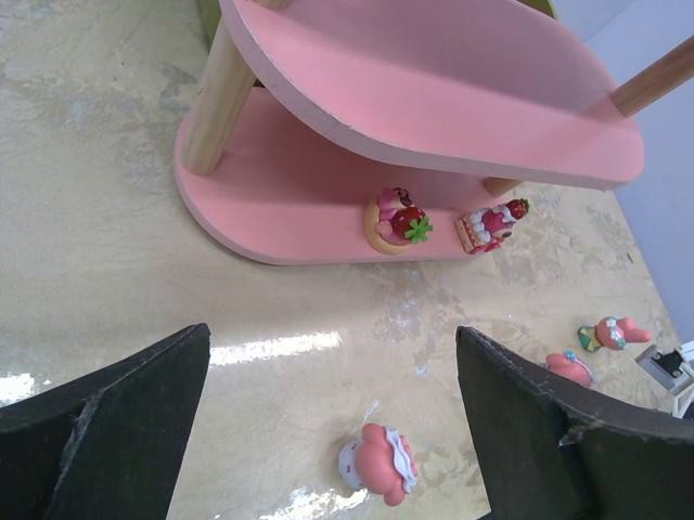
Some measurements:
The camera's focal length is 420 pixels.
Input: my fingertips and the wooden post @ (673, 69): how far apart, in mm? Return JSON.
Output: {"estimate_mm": 400}
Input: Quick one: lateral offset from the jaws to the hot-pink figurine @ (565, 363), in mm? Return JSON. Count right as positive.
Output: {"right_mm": 238}
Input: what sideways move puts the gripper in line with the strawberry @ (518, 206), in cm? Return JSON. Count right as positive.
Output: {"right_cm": 17.6}
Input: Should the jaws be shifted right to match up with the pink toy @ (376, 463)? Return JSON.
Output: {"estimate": true}
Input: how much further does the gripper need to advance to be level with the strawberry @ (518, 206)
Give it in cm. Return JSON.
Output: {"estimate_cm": 24.4}
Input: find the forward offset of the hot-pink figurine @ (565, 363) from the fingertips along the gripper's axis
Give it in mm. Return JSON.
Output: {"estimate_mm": 139}
